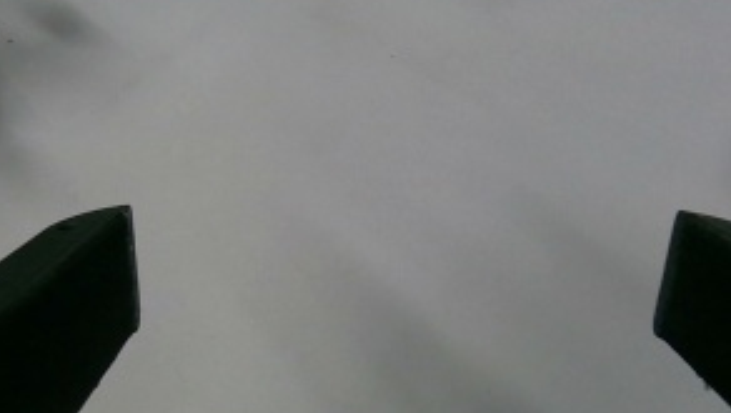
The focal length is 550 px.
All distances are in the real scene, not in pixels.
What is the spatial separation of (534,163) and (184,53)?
205 millimetres

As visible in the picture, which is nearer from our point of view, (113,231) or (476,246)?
(113,231)

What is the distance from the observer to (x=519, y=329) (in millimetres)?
193

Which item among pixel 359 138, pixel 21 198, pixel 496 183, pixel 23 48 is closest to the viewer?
pixel 496 183

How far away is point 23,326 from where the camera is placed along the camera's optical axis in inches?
2.46

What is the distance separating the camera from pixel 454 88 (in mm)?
255

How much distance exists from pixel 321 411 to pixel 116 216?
130mm

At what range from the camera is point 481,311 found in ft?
0.650

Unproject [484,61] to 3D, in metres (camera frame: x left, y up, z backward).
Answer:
(-0.057, 0.070, -0.261)

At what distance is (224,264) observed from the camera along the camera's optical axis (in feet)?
0.749

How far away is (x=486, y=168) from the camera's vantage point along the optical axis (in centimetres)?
22.9

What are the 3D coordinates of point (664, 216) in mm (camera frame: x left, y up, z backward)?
(-109, -3, -204)

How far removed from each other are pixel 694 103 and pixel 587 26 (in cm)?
6.3

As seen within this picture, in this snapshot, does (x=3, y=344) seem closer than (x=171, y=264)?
Yes

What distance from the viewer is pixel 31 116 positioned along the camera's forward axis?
0.303 meters

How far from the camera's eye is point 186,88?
29.1 cm

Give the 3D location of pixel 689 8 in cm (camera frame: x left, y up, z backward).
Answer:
(-15.0, 9.2, -25.4)

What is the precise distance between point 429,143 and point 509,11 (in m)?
0.091

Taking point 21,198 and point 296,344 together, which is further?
point 21,198

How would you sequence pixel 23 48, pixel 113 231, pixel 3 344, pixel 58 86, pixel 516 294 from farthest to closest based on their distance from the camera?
pixel 23 48
pixel 58 86
pixel 516 294
pixel 113 231
pixel 3 344

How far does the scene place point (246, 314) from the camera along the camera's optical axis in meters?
0.214

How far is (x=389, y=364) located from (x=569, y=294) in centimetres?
6.8
